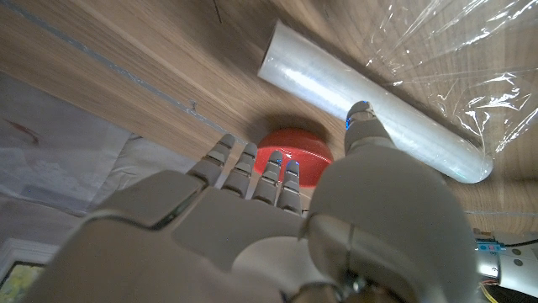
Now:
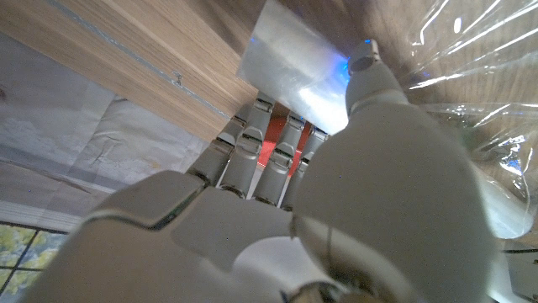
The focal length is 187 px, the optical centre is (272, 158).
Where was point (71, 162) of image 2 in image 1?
[91, 197]
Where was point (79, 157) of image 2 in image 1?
[98, 193]
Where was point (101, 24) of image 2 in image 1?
[131, 68]
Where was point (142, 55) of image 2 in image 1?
[163, 89]
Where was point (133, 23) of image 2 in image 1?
[159, 62]
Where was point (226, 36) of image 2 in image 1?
[237, 60]
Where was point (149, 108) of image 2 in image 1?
[161, 142]
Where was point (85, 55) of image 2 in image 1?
[111, 99]
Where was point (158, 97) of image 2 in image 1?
[172, 128]
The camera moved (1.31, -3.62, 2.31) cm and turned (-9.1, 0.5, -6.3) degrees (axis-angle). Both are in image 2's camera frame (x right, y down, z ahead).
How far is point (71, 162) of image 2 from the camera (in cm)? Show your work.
Same point in image 1: (91, 197)
Lens distortion: small
With the camera's turn undone = (91, 197) rotated by (9.1, -0.5, 6.3) degrees = (88, 147)
Disparity in x = 88 − 71 = 17 px
Pixels from centre = 88 − 272 = -184 px
Depth = (focal length × move right − pixels from centre × move ahead) ÷ disparity = (187 × 1.31 − (-184) × 2.31) ÷ 17 = (244.97 − (-425.04)) ÷ 17 = 670.01 ÷ 17 = 39.4 cm
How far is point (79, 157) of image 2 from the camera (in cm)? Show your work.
Same point in image 1: (98, 193)
Lens distortion: small
With the camera's turn undone = (98, 193) rotated by (9.1, -0.5, 6.3) degrees = (95, 144)
Disparity in x = 95 − 79 = 16 px
Pixels from centre = 95 − 272 = -177 px
Depth = (focal length × move right − pixels from centre × move ahead) ÷ disparity = (187 × 1.31 − (-177) × 2.31) ÷ 16 = (244.97 − (-408.87)) ÷ 16 = 653.84 ÷ 16 = 40.9 cm
